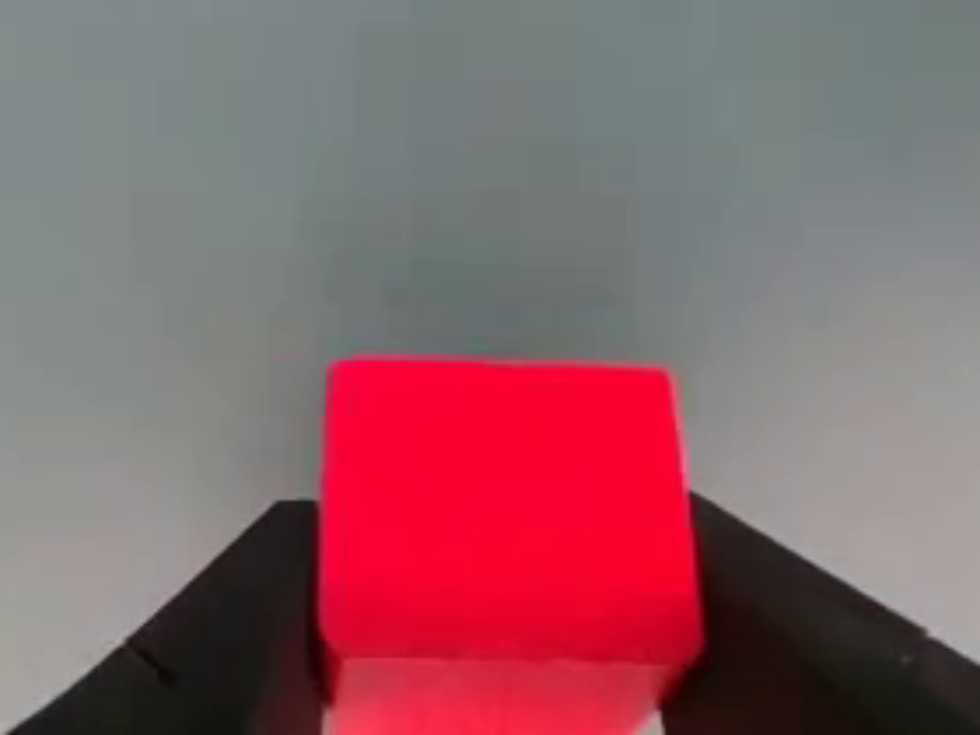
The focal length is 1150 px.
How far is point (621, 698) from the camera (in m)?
0.090
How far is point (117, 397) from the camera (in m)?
0.122
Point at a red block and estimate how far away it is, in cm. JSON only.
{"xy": [509, 575], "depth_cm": 8.4}
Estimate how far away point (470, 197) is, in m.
0.105
